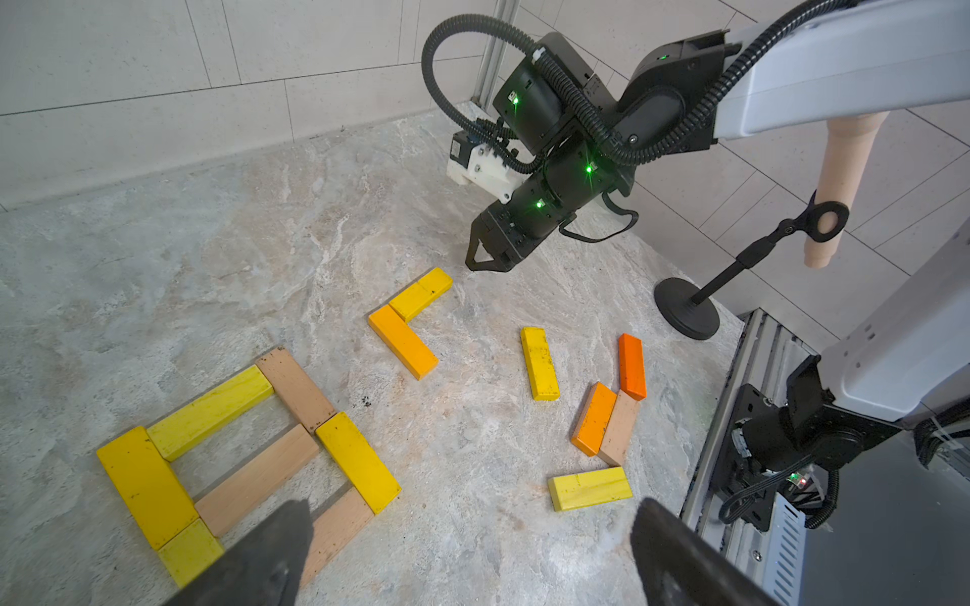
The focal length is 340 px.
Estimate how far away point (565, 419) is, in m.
0.401
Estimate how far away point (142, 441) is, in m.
0.268
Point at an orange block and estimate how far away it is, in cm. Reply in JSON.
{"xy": [597, 409], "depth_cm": 40.6}
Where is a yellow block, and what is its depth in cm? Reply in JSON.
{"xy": [180, 432], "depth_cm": 27.9}
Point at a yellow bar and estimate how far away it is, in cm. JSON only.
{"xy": [139, 472], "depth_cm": 25.7}
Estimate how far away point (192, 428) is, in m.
0.282
